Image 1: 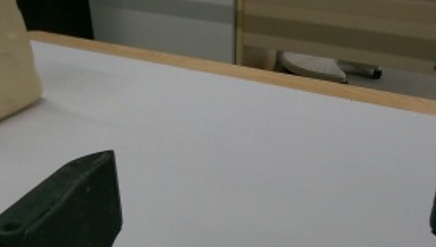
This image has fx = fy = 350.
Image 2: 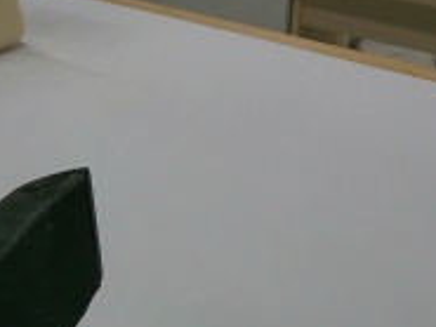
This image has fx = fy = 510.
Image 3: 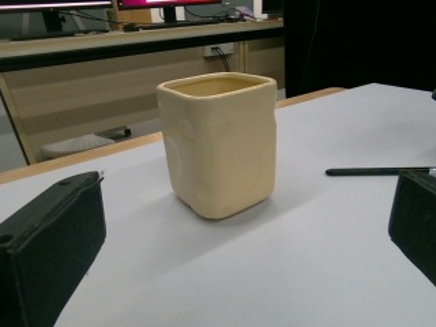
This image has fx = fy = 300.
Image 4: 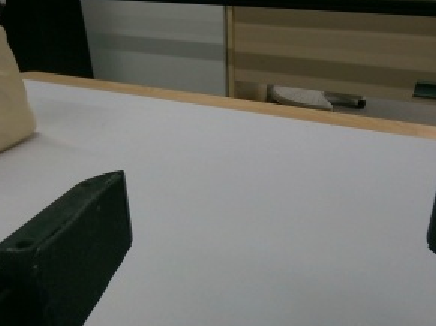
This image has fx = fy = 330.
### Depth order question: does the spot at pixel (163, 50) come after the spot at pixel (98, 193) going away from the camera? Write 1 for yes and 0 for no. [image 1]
1

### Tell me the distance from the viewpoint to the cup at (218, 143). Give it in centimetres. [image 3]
22.1 cm.

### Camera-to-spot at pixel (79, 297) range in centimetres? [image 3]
About 19.5 cm from the camera.

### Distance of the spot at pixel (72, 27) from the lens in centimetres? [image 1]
Looks like 157.4 cm.

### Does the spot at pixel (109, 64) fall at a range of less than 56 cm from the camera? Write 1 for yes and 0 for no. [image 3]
0

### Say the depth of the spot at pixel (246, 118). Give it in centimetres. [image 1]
It's 33.9 cm away.

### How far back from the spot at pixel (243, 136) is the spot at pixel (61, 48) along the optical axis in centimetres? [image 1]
The spot at pixel (61, 48) is 22.2 cm farther back.

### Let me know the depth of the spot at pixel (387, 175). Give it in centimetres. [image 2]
About 28.3 cm from the camera.

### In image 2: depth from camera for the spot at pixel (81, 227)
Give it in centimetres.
9.2 cm from the camera.

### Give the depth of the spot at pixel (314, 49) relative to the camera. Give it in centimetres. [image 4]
131.9 cm from the camera.

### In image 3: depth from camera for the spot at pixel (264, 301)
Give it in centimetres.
The spot at pixel (264, 301) sits about 18.3 cm away.

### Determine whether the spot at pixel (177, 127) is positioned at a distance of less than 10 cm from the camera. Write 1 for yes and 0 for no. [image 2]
0

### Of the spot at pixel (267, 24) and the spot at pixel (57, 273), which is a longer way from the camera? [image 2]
The farther one is the spot at pixel (267, 24).

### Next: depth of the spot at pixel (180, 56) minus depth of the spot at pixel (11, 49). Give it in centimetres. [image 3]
38.1 cm more distance.

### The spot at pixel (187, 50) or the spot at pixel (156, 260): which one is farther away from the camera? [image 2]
The spot at pixel (187, 50) is further away.

